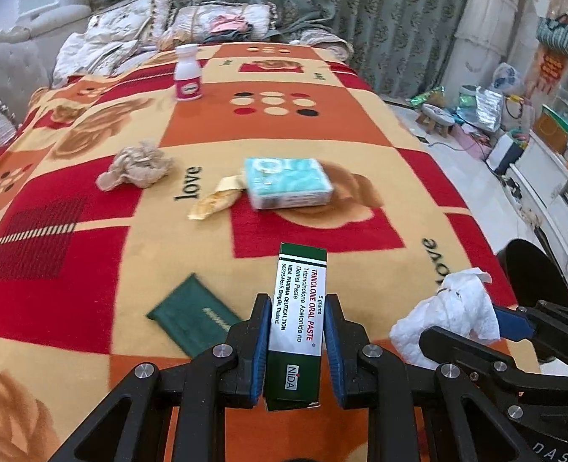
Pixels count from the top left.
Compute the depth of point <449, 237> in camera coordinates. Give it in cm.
24.1 cm
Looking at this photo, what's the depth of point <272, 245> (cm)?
21.7 cm
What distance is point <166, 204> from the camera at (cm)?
23.9 cm
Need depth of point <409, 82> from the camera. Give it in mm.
1826 mm
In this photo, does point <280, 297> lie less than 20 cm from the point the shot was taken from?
yes
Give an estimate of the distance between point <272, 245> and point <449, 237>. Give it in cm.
19.0 cm
